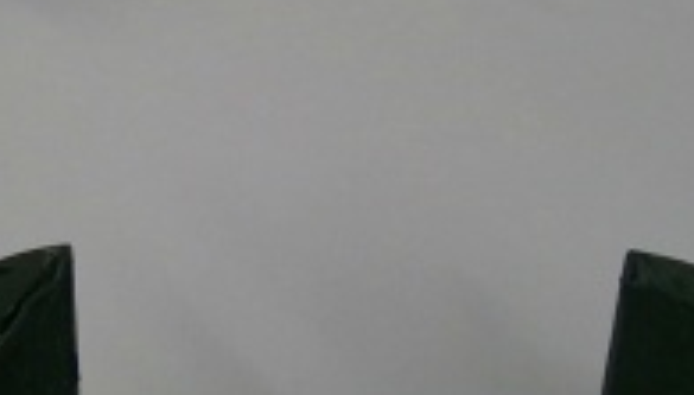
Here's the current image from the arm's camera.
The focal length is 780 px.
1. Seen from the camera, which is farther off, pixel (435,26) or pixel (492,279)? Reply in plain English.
Probably pixel (435,26).
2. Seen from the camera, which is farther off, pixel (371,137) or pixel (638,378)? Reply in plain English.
Probably pixel (371,137).
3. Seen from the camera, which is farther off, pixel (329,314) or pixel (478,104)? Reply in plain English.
Probably pixel (478,104).
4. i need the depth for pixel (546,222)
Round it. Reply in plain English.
I'd say 20 centimetres.
